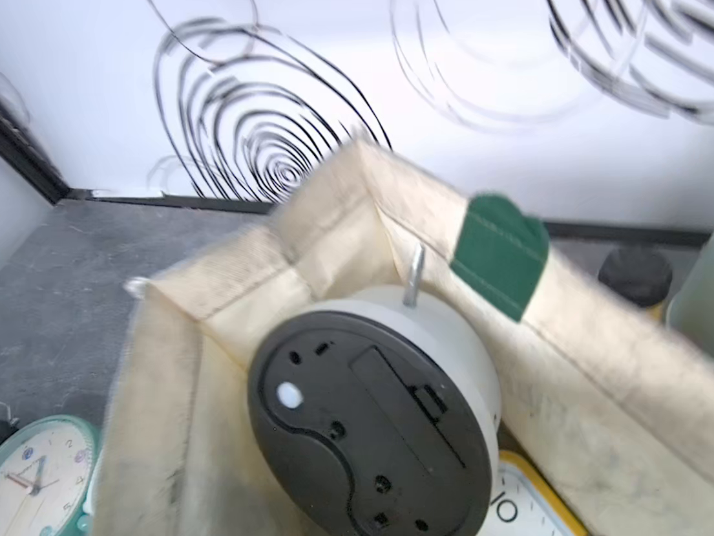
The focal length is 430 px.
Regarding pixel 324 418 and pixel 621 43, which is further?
pixel 621 43

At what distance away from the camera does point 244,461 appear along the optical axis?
8.25 inches

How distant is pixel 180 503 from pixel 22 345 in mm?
506

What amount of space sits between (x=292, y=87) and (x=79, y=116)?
35.4 cm

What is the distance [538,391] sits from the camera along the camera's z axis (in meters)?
0.175

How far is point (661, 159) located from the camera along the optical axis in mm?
382

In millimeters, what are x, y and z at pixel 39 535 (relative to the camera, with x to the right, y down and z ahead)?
(-256, 204, 362)

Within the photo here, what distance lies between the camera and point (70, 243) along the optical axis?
0.653 meters

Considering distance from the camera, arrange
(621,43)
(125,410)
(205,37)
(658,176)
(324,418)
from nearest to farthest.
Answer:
1. (125,410)
2. (324,418)
3. (621,43)
4. (658,176)
5. (205,37)

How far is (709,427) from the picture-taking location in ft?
0.378

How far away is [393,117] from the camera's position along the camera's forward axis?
0.467 metres

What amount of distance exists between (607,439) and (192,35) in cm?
51.9

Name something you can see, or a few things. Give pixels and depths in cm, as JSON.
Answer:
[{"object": "white alarm clock", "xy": [371, 424], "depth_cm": 17.5}]

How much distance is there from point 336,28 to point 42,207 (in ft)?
1.939

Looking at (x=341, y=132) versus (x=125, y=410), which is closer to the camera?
(x=125, y=410)

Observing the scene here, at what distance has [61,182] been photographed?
2.564 ft

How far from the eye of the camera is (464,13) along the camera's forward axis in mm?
372

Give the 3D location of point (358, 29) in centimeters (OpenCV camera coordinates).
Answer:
(0.4, -20.0, 41.9)
